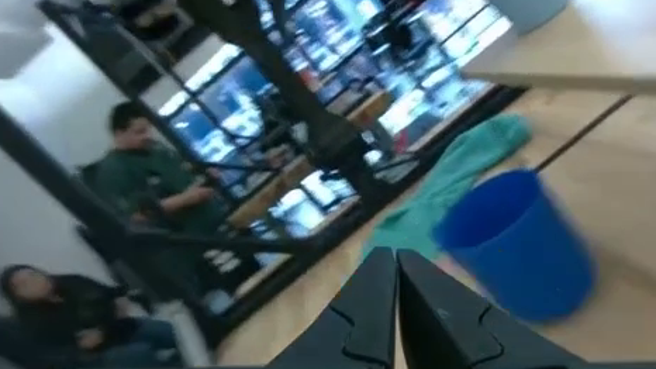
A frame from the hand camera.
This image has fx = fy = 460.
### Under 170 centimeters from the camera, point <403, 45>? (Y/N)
N

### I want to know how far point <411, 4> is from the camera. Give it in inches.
About 155.0 inches

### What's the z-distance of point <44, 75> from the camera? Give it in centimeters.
About 371.2 centimeters

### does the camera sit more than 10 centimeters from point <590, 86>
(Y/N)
Y

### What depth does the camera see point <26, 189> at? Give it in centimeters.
About 345.3 centimeters

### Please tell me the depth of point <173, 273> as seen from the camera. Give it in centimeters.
About 77.5 centimeters

